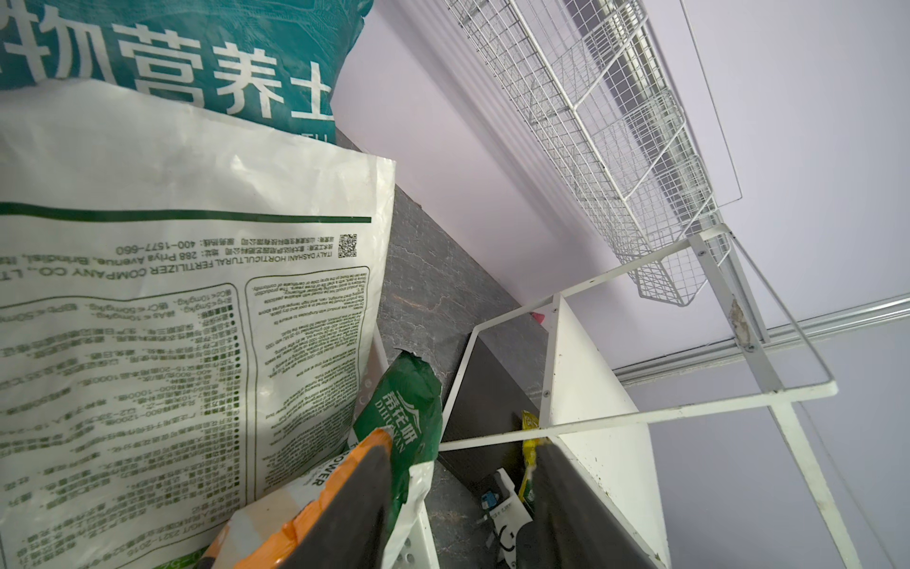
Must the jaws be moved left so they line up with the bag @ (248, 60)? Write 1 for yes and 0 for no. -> 1
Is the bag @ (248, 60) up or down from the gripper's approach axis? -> You'd move up.
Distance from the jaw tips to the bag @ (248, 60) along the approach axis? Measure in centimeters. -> The bag @ (248, 60): 12.9 cm.
